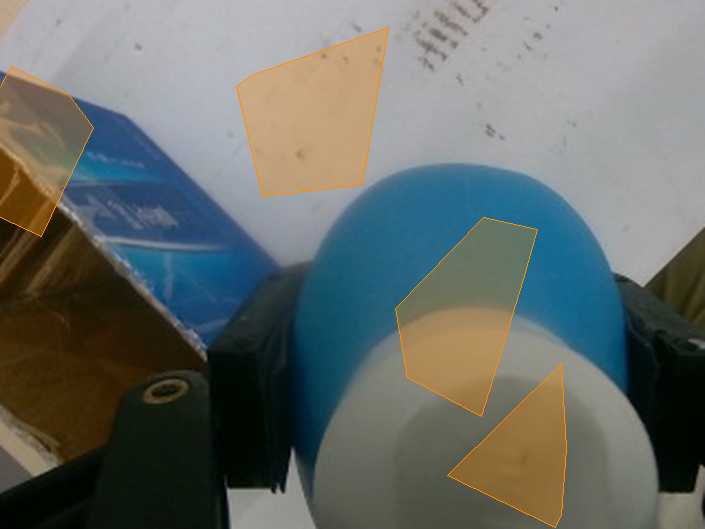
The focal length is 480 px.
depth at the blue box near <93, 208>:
24.1 cm.
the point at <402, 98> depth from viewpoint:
35.6 cm.
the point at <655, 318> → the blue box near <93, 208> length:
24.3 cm.
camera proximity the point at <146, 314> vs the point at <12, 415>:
The point at <12, 415>.
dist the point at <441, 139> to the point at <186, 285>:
21.1 cm.
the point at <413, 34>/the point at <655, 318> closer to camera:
The point at <655, 318>.
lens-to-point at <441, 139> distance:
35.4 cm.
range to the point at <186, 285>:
24.8 cm.
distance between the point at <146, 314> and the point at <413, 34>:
29.1 cm.
